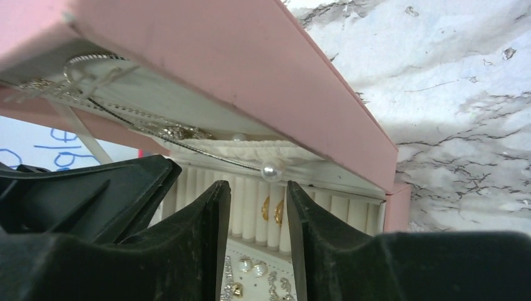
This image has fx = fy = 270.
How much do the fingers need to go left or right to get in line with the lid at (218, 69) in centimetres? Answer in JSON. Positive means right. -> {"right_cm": -0.8}
